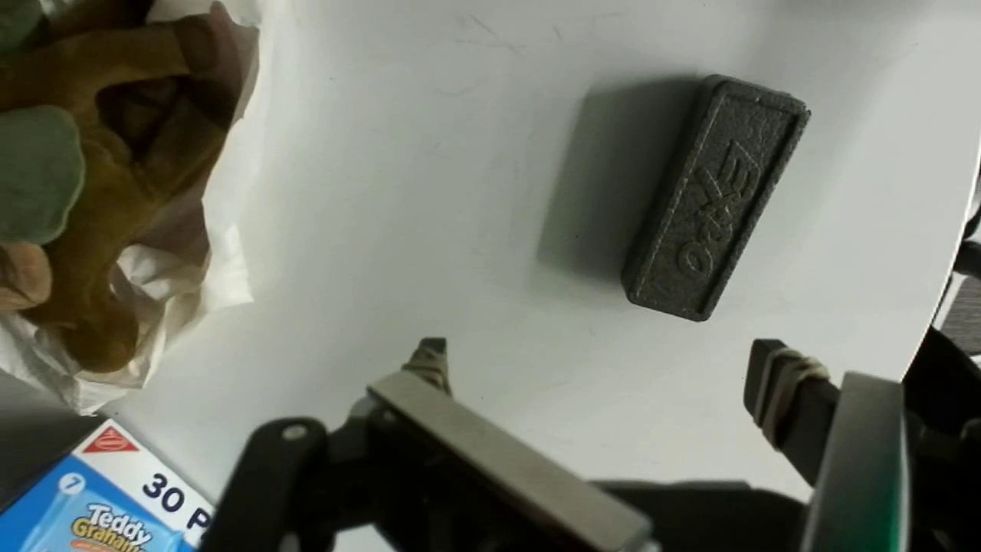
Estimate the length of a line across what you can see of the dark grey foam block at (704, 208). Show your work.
Physical span: about 12.5 cm
Edges: (657, 309), (762, 88)
Span in the image = sqrt((762 - 657)^2 + (309 - 88)^2) = 245 px
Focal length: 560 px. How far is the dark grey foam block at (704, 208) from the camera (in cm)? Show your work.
Distance from the camera = focal length * physical span / span in the image = 560 * 12.5 / 245 = 28.6 cm
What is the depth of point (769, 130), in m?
0.279
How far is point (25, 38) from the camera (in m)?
0.290
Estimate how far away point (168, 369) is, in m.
0.417
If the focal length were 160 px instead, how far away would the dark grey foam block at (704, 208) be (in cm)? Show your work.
Distance from the camera = focal length * physical span / span in the image = 160 * 12.5 / 245 = 8.2 cm
